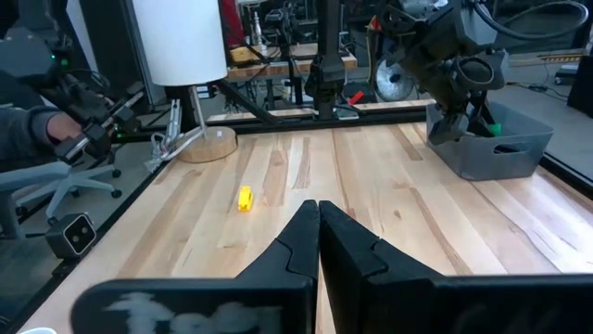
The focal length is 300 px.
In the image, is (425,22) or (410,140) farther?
(410,140)

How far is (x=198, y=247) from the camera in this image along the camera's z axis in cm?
42.0

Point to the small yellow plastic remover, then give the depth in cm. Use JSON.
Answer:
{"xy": [244, 198], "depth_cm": 48.5}

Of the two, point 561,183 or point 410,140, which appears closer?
point 561,183

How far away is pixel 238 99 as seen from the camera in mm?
754

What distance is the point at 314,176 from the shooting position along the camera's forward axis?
0.566 m

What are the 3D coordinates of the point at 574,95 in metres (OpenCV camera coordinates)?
(2.531, -0.652, 2.698)

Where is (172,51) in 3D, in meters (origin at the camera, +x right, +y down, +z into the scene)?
(-0.228, -0.217, 0.562)

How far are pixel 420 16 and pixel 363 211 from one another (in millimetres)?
308

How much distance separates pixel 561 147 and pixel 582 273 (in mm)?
2376

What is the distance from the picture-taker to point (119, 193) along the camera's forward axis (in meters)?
2.214

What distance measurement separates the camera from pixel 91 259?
41.6 centimetres

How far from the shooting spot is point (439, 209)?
44.5 cm

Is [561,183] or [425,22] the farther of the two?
[561,183]

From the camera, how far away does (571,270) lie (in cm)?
33.0

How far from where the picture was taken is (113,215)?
1.664 ft

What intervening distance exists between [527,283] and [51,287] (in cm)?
49.5

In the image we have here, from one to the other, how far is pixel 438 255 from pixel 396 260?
351 mm
